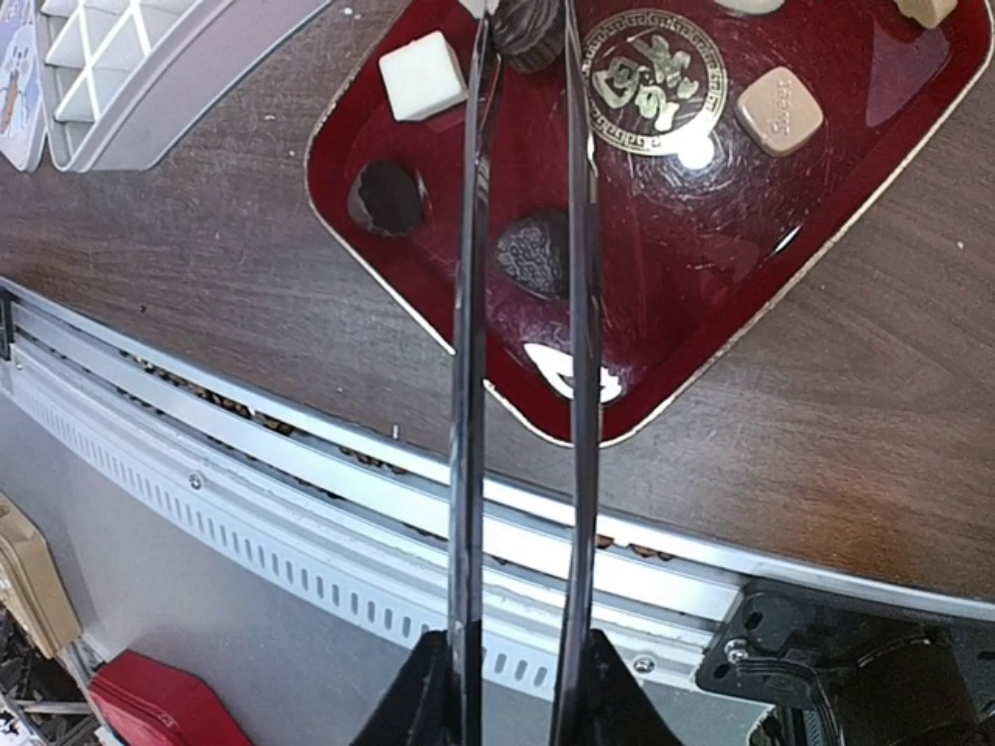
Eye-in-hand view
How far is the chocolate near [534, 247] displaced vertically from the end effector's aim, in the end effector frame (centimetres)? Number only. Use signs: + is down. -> -5.5
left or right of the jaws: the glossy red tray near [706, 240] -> right
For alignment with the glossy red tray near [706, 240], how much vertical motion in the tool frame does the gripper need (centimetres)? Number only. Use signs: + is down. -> -5.9
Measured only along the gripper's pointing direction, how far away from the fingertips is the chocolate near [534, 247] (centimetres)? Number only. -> 11.2
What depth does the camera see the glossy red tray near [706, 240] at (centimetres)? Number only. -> 17.1
